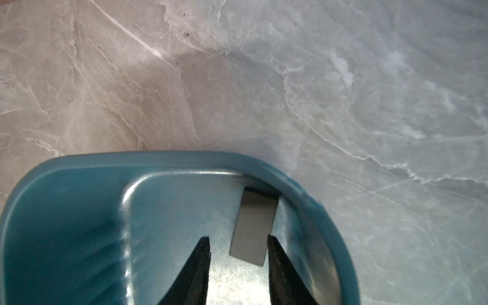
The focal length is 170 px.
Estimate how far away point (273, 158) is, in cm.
12.3
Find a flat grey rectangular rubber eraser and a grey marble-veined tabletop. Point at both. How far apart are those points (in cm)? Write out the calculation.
Flat grey rectangular rubber eraser: pixel (253, 227), depth ≈ 11.4 cm
Grey marble-veined tabletop: pixel (343, 105), depth ≈ 11.5 cm
Difference across the image ≈ 9.7 cm
Depth difference = 11.5 − 11.4 = 0.1 cm
Straight-line distance = √(difference across the image² + depth difference²) = √(9.7² + 0.1²) = 9.7 cm
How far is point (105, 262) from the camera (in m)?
0.133
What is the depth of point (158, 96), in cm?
13.6
